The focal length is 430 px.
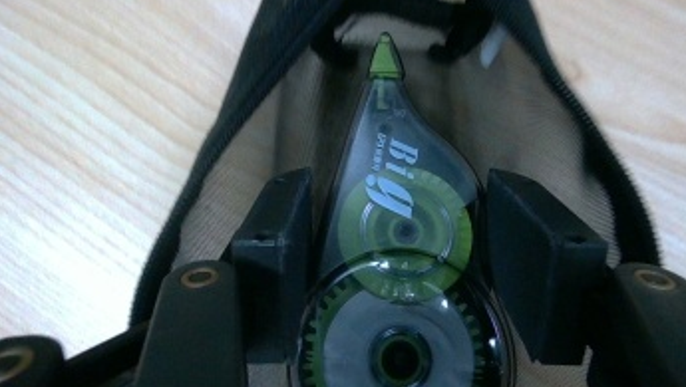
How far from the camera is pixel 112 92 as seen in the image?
179 millimetres

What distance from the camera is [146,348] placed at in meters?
0.054

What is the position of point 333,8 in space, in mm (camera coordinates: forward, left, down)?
(108, 2, -47)

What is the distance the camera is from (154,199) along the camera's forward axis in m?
0.169

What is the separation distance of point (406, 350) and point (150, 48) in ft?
0.547

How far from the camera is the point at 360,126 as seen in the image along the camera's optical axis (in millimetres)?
94

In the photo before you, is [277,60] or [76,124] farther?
[76,124]

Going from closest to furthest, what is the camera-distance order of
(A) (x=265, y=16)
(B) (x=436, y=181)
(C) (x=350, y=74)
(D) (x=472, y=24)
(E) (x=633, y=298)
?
(E) (x=633, y=298)
(B) (x=436, y=181)
(A) (x=265, y=16)
(D) (x=472, y=24)
(C) (x=350, y=74)

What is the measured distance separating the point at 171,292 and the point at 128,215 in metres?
0.118

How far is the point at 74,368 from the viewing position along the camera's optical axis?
6.2 cm

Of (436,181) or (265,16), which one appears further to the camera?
(265,16)

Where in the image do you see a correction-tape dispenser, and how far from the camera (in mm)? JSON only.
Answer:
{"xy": [396, 274], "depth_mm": 80}

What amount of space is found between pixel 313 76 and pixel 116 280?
4.26 inches

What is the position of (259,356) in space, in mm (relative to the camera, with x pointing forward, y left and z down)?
(76, 14, 28)

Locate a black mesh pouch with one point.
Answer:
(231, 124)

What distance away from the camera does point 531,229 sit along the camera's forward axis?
0.077 m

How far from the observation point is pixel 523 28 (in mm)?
103

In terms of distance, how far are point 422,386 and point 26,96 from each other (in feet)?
0.635

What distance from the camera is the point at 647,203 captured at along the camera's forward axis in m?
0.159
